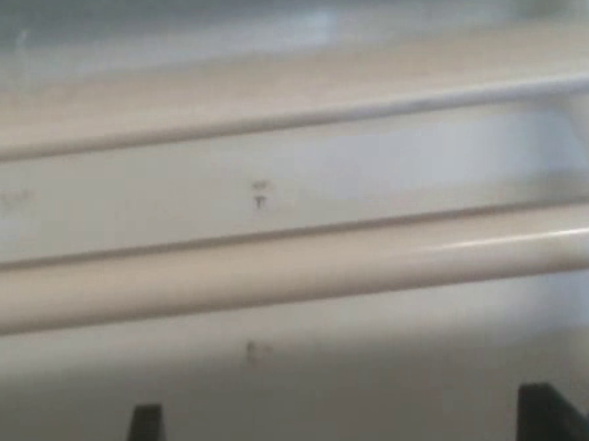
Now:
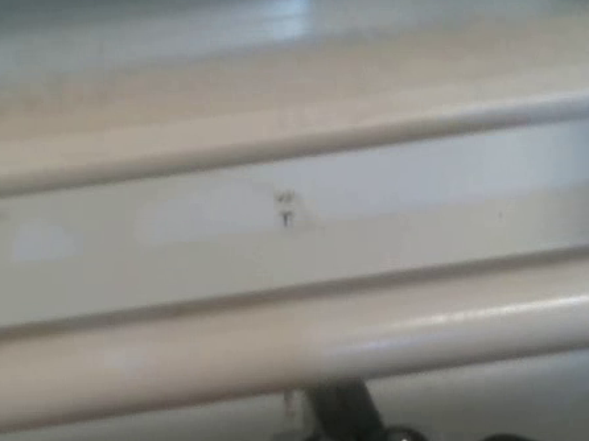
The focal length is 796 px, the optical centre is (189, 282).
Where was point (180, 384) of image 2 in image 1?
[124, 303]
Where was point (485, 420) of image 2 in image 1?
[419, 368]
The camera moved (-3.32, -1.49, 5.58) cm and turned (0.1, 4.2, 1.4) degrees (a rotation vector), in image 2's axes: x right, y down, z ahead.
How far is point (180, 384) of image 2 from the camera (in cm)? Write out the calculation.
Match in image 1: (124, 303)
Lens distortion: small
Corrected for the turn = (124, 303) rotated by (-0.1, -4.2, -1.4) degrees = (65, 307)
Parallax in x = 65 − 180 = -115 px
Pixels from centre = 65 − 189 = -124 px
Depth = (focal length × move right − pixels from centre × move ahead) ÷ parallax = (796 × (-3.32) − (-124) × 5.58) ÷ (-115) = (-2642.72 − (-691.92)) ÷ (-115) = -1950.8 ÷ (-115) = 17.0 cm
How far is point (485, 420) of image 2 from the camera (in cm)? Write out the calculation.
Match in image 1: (419, 368)
Lens distortion: small
Corrected for the turn = (419, 368) rotated by (-0.1, -4.2, -1.4) degrees = (359, 363)
Parallax in x = 359 − 485 = -126 px
Pixels from centre = 359 − 189 = 170 px
Depth = (focal length × move right − pixels from centre × move ahead) ÷ parallax = (796 × (-3.32) − 170 × 5.58) ÷ (-126) = (-2642.72 − 948.6) ÷ (-126) = -3591.32 ÷ (-126) = 28.5 cm
